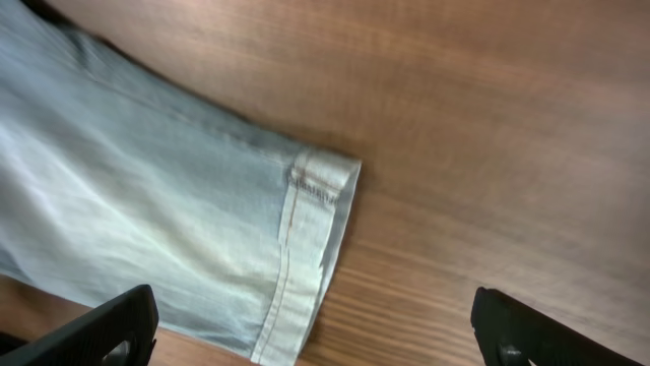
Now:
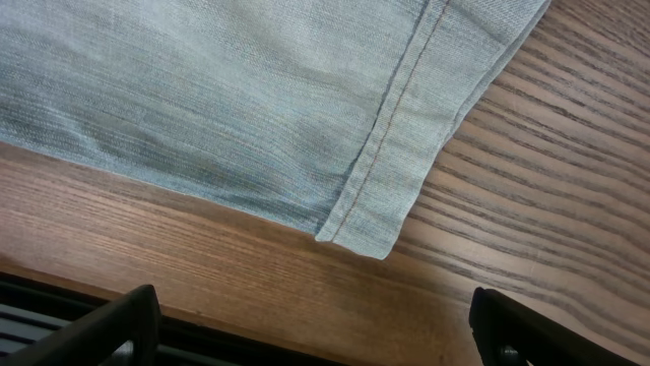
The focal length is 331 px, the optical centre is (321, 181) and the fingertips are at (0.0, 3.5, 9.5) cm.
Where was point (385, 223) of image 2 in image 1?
[285, 354]
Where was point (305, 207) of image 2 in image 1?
[245, 341]
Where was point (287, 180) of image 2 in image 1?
[234, 326]
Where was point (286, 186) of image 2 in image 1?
[234, 329]
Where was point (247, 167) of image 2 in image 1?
[214, 319]
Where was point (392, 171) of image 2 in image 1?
[286, 324]
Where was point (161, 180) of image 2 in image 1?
[171, 328]
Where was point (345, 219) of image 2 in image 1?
[262, 351]
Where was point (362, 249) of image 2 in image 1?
out of view
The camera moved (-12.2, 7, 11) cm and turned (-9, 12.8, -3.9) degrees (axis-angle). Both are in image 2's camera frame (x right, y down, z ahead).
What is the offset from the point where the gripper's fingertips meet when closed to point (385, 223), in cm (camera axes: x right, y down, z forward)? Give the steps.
Same point in image 1: (285, 354)
Lens distortion: small
Without the rotation = (285, 354) rotated by (9, -12.8, 3.9) degrees = (202, 294)
Shift in x = 202 - 385 = -183 px
Pixels from centre = 202 - 321 = -119 px
Depth = (focal length × move right - pixels from centre × move ahead) / shift = (331 × (-12.2) - (-119) × 11) / (-183) = (-4038.2 - (-1309)) / (-183) = -2729.2 / (-183) = 14.9 cm
Right of the camera = (x - centre x) × depth / focal length = (385 - 321) × 14.9 / 331 = 2.9 cm
Down from the camera = (y - centre y) × depth / focal length = (223 - 181) × 14.9 / 331 = 1.9 cm
From the fingertips = (right, down, depth) - fingertips = (2.9, 1.9, 14.9) - (0.0, 3.5, 9.5) = (2.9, -1.6, 5.4) cm
Would the fingertips close on that exact spot? no
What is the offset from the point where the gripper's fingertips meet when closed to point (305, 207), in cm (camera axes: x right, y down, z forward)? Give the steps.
Same point in image 1: (245, 341)
Lens distortion: small
Without the rotation = (245, 341) rotated by (9, -12.8, 3.9) degrees = (159, 283)
Shift in x = 159 - 305 = -146 px
Pixels from centre = 159 - 321 = -162 px
Depth = (focal length × move right - pixels from centre × move ahead) / shift = (331 × (-12.2) - (-162) × 11) / (-146) = (-4038.2 - (-1782)) / (-146) = -2256.2 / (-146) = 15.5 cm
Right of the camera = (x - centre x) × depth / focal length = (305 - 321) × 15.5 / 331 = -0.7 cm
Down from the camera = (y - centre y) × depth / focal length = (207 - 181) × 15.5 / 331 = 1.2 cm
From the fingertips = (right, down, depth) - fingertips = (-0.7, 1.2, 15.5) - (0.0, 3.5, 9.5) = (-0.7, -2.3, 6.0) cm
Would the fingertips close on that exact spot? no
